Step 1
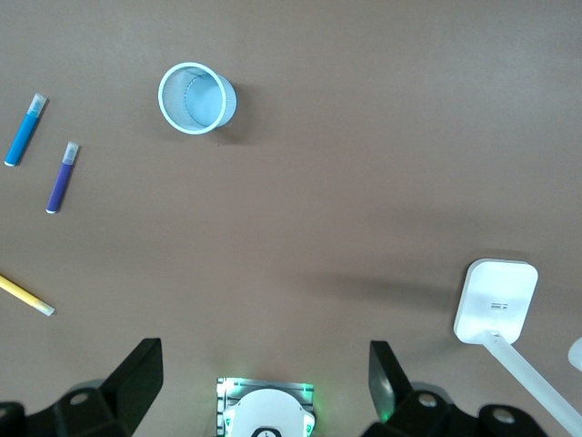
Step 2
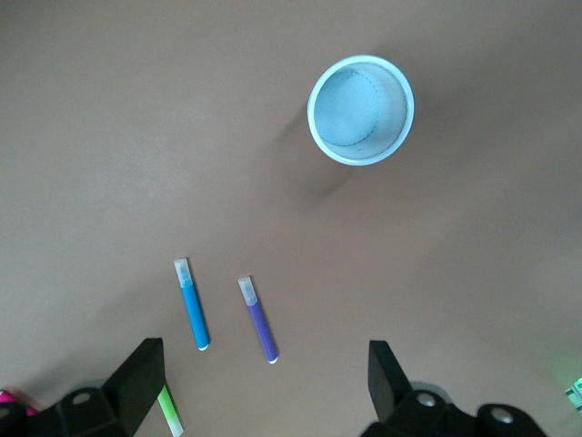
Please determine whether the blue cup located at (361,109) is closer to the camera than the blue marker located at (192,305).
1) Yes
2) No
1
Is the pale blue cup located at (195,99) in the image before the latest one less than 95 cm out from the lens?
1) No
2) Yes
2
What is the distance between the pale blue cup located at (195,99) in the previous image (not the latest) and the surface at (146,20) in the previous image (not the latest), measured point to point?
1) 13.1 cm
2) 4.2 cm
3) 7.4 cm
1
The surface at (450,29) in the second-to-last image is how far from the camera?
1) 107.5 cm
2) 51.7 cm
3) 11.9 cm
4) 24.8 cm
2
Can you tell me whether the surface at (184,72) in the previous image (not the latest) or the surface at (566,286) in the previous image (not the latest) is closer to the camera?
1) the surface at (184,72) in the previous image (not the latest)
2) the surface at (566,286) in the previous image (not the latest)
1
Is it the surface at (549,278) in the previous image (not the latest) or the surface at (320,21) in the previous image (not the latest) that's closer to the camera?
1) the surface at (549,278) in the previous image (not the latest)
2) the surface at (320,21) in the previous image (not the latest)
2
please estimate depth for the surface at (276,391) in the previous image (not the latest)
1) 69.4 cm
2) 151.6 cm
1
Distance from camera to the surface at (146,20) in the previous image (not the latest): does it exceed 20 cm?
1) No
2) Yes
2
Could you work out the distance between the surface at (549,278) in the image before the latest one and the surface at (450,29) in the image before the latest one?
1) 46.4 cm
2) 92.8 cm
1
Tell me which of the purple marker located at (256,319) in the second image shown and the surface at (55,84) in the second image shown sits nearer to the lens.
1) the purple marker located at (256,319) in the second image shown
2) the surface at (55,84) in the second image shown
2
